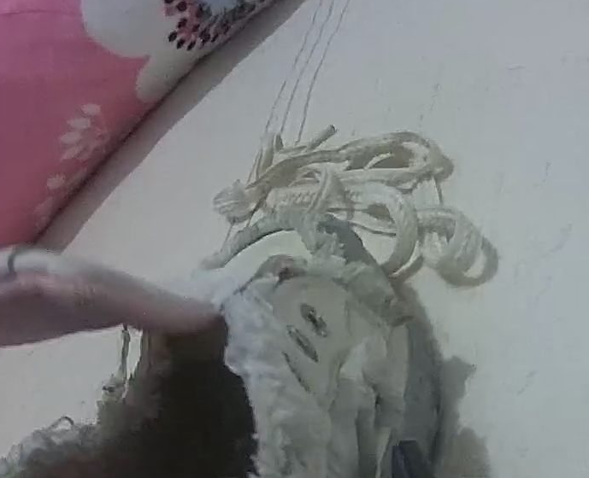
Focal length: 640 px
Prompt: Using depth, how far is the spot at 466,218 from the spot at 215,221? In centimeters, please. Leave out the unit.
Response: 18.7

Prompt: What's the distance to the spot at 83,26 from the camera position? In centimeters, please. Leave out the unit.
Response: 50.8

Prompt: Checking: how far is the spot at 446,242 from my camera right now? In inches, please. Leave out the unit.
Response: 9.8

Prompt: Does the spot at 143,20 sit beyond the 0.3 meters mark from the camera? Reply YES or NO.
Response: YES.

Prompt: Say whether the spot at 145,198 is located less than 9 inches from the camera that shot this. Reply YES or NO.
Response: NO.

